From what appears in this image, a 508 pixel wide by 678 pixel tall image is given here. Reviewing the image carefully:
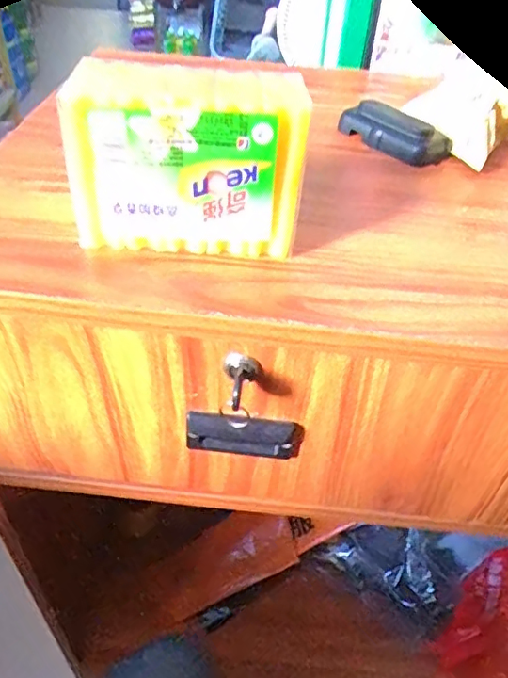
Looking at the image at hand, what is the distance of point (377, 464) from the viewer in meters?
0.417

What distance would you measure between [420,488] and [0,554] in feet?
3.059

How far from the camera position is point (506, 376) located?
0.345 meters

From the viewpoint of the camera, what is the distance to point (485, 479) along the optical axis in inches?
16.52

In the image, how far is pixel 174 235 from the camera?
0.364 m

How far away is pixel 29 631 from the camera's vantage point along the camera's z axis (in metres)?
1.082

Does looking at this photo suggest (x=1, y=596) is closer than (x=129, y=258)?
No

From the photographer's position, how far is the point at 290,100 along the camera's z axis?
315mm

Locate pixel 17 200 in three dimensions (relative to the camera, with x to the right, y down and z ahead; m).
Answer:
(-0.186, -0.109, 0.425)

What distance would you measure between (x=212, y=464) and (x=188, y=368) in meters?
0.109

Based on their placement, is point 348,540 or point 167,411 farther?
point 348,540

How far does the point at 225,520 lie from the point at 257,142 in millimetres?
680

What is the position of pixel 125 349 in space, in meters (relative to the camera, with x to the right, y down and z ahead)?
(-0.085, 0.007, 0.356)

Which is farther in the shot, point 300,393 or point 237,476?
point 237,476

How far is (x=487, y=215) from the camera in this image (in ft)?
1.476

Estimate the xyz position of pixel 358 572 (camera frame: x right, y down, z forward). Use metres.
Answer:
(0.172, 0.382, 0.889)

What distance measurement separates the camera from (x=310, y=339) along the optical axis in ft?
1.096

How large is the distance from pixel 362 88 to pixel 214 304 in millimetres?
504

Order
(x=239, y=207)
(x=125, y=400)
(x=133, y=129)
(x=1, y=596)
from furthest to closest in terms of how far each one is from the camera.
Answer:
(x=1, y=596) > (x=125, y=400) > (x=239, y=207) > (x=133, y=129)

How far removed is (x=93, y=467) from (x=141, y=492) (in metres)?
0.049

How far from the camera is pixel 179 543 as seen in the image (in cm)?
85.4

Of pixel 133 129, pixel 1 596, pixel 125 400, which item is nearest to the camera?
pixel 133 129

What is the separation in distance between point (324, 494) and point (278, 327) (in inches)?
7.34
